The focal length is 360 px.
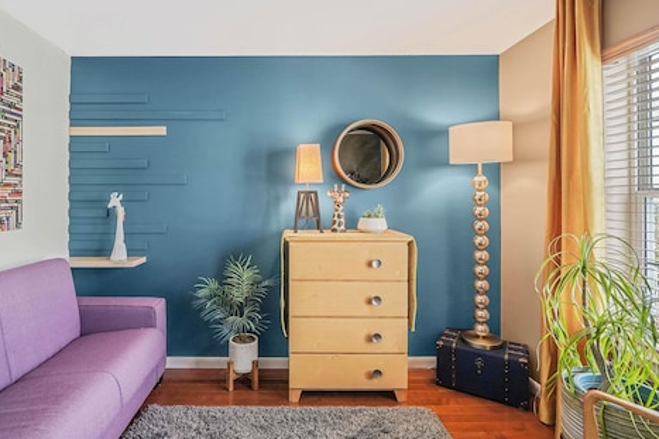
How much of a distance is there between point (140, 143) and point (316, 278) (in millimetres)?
1749

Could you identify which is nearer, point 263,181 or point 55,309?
point 55,309

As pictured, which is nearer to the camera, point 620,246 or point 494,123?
point 620,246

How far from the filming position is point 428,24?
92.7 inches

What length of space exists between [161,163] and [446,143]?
2.27 m

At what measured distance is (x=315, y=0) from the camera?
1959mm

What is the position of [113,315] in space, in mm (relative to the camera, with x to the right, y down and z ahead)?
(-1424, 622, 2278)

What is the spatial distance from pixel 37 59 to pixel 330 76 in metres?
2.13

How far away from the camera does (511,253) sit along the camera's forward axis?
9.47ft

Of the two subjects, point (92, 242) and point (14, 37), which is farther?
point (92, 242)

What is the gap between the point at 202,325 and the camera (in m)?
2.84

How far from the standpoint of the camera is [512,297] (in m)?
2.88

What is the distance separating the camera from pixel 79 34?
2221 millimetres

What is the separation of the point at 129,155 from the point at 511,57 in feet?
9.95

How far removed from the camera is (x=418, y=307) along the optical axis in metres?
3.03

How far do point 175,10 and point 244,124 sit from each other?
37.9 inches

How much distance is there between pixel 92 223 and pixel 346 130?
84.3 inches

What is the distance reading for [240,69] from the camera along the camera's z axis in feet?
8.91

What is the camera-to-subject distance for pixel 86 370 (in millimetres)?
1702

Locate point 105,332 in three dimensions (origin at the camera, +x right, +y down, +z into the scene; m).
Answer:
(-1.46, 0.72, 2.25)

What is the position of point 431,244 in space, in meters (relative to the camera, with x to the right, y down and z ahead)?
(0.77, 0.18, 3.01)
